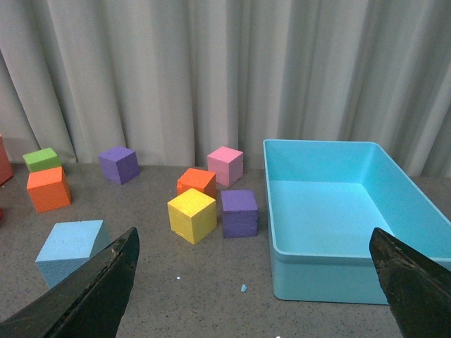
[INFO] jaw tip to the blue block at (72, 243) distance: 31 cm
